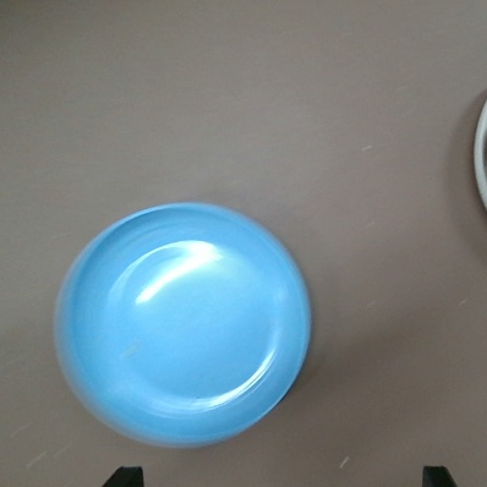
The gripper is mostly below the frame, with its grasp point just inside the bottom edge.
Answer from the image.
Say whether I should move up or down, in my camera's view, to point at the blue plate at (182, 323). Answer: up
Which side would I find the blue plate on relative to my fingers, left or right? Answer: left
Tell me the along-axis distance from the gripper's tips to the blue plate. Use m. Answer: 0.245 m
